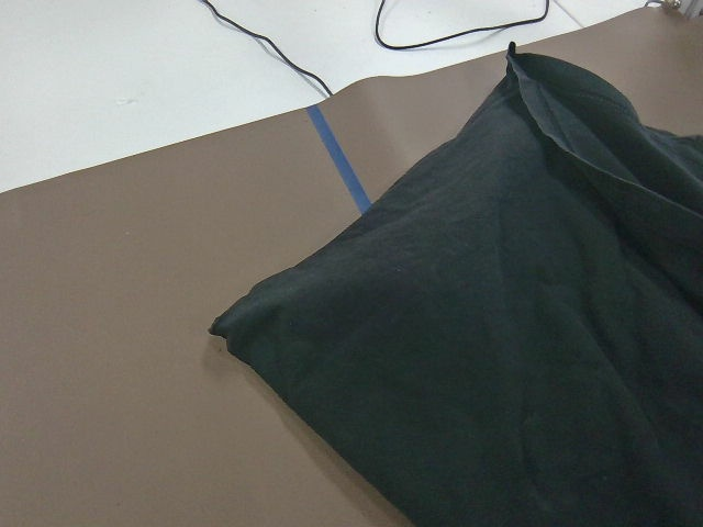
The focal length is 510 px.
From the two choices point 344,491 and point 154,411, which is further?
point 154,411

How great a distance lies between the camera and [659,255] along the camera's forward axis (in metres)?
0.338

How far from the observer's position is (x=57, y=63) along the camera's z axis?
0.613m

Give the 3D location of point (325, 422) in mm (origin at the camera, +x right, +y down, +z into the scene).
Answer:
(-15, 88, 287)

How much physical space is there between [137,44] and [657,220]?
60.3 cm

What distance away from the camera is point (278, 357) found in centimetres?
30.4

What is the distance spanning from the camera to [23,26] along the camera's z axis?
2.131ft

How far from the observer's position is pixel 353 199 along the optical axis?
0.374 metres

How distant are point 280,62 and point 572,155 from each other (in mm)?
392

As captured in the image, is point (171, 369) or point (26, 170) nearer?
point (171, 369)

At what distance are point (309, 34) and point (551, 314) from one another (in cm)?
49.2

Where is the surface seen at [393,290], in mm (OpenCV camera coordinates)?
(25, 15, 312)

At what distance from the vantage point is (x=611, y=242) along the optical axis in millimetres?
344

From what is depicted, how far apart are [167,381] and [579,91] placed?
1.164ft

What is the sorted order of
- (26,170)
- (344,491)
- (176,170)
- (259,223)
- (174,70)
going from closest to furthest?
(344,491) → (259,223) → (176,170) → (26,170) → (174,70)

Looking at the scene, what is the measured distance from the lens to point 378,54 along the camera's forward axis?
627mm

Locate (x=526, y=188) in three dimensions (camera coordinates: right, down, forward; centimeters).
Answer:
(12.3, -5.5, 36.0)

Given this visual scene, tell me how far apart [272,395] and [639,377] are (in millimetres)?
216

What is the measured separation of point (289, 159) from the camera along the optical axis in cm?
39.3

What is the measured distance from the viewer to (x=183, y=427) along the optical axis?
0.290 m

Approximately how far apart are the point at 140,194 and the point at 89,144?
0.223 m

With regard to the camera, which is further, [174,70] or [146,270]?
[174,70]

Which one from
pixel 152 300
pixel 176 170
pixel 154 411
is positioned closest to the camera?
pixel 154 411
